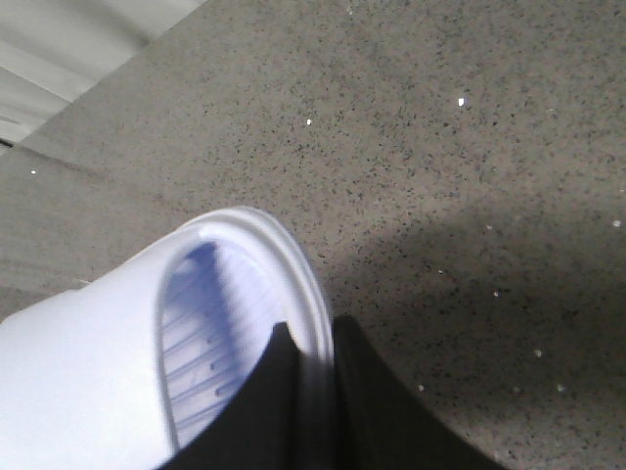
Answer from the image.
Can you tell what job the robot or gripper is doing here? It isn't clear, but the camera is close to a speckled surface, with a curved white object in front of it.
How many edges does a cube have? Twelve
Give me the depth of the point at (325, 53). In centimetres, please. Format: JSON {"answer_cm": 40.6}
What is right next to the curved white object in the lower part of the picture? A blurry black shape is next to it, at its lower right.
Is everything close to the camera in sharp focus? No, the nearest things are blurry.
